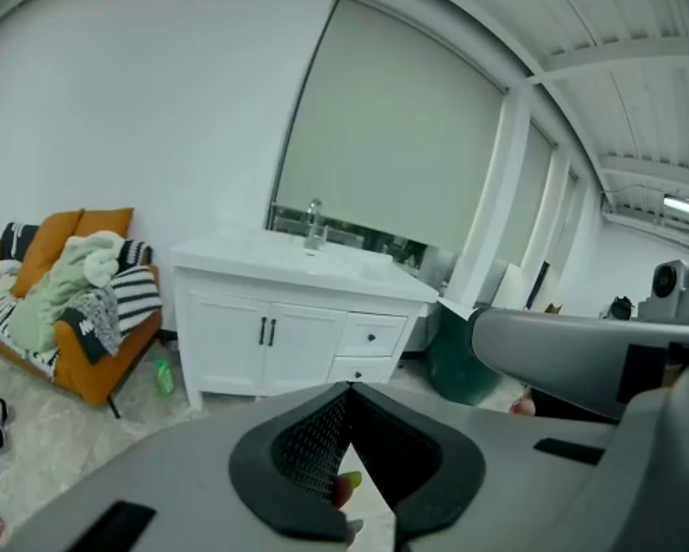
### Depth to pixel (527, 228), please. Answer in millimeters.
1810 millimeters

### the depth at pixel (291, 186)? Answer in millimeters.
1192 millimeters

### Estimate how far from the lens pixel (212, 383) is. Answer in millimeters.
769 millimeters

